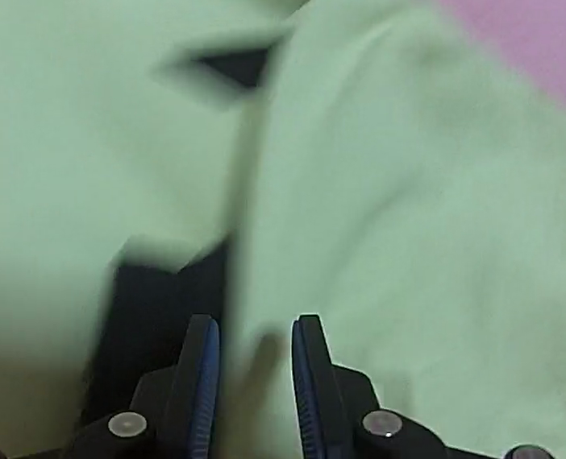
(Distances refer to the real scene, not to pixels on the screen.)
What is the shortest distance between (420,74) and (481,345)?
105 mm

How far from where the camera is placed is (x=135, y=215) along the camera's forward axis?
0.479 ft

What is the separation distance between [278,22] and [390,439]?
0.147 m

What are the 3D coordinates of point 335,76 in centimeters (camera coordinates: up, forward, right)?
(5.3, 16.8, 1.9)

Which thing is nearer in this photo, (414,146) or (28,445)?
(28,445)

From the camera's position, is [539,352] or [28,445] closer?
[28,445]

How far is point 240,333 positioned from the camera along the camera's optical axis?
14.2cm

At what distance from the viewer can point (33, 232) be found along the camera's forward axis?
0.447 ft

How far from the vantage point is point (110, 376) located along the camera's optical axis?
0.420ft

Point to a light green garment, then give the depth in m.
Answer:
[10, 171], 0.138 m

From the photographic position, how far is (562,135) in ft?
0.640

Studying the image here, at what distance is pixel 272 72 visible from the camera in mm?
164

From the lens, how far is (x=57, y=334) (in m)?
0.130

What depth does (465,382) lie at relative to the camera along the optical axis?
0.165 m

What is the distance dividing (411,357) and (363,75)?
100mm

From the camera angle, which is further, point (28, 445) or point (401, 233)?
point (401, 233)

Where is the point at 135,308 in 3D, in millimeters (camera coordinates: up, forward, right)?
(-23, 137, -42)

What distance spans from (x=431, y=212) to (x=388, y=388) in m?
0.064
